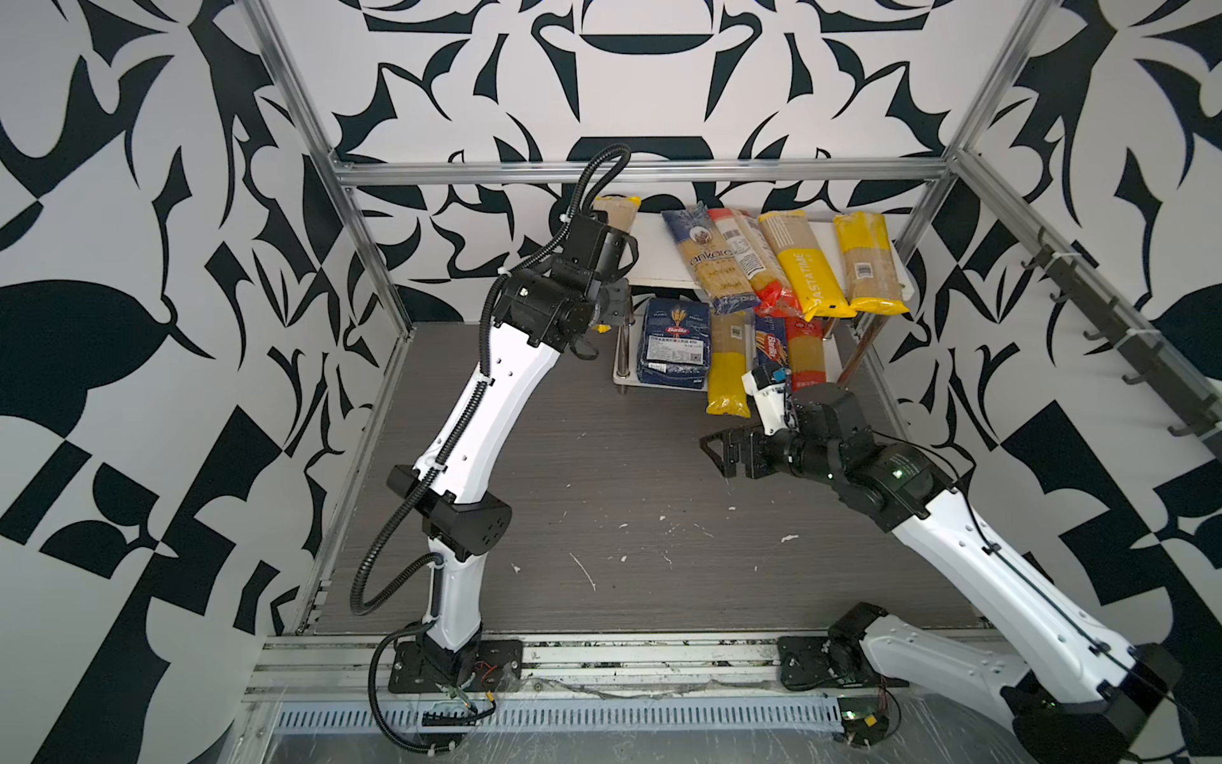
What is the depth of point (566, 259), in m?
0.523
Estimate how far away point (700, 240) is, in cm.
84.5
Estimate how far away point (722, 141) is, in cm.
92.9
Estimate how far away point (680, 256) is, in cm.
86.7
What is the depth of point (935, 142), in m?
0.931
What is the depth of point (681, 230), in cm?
86.4
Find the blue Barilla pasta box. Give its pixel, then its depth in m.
(674, 348), 1.017 m
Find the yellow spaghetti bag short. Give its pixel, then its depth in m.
(872, 282), 0.771 m
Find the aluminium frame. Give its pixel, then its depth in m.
(943, 169), 0.938 m
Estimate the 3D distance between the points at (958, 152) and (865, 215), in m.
0.217
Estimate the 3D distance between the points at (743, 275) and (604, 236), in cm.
34.5
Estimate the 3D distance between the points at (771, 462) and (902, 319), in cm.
70.8
